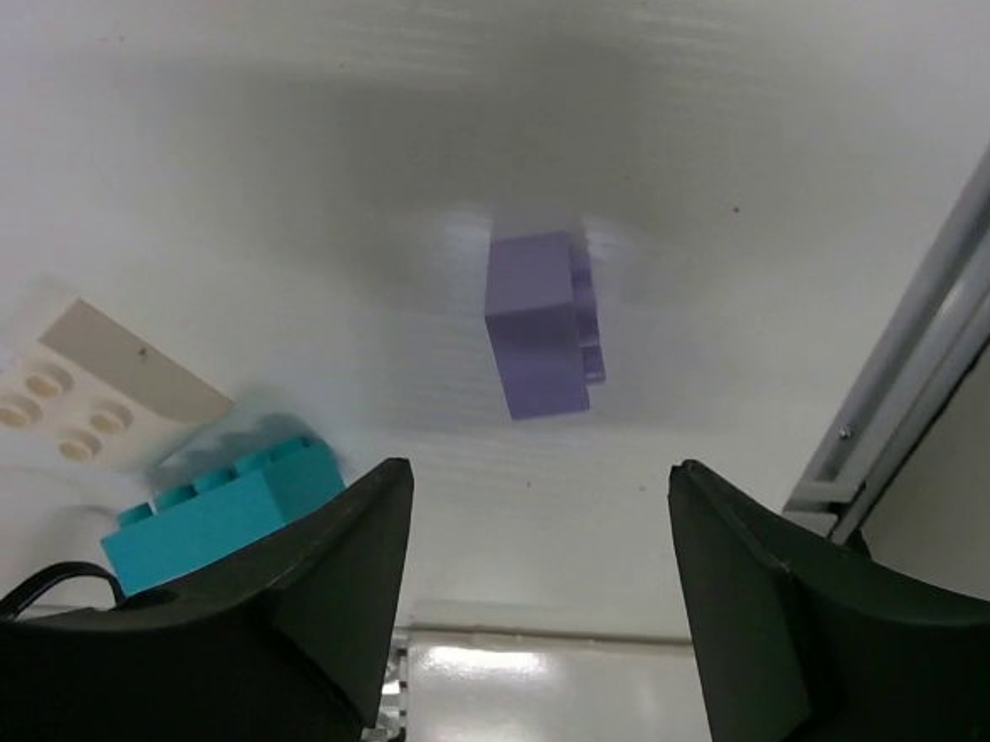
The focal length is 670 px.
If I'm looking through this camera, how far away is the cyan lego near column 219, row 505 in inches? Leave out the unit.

7.1

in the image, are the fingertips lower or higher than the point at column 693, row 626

higher

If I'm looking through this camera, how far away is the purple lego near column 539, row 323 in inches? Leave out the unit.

5.4

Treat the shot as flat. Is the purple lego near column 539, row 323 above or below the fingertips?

above

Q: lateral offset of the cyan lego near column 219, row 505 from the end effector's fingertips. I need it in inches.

3.4 left

